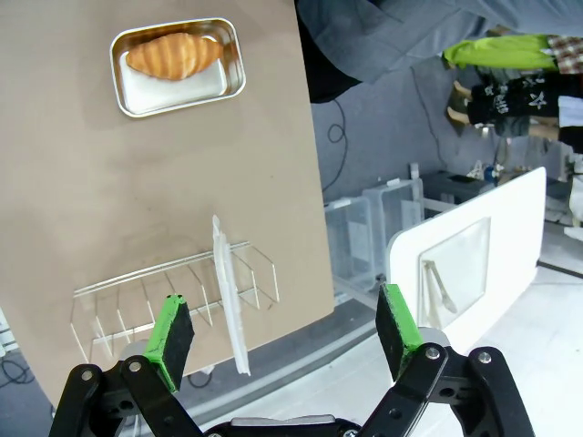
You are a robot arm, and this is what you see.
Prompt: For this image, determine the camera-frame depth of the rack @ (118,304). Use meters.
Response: It's 0.456 m away.

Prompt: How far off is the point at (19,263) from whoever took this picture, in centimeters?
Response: 37.2 cm or so.

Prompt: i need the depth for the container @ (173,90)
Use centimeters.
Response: I'd estimate 44.7 cm.

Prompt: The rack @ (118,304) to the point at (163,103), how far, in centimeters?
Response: My estimate is 31.7 cm.

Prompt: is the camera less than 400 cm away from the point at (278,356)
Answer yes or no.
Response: Yes.

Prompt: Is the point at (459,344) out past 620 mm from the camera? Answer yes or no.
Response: Yes.

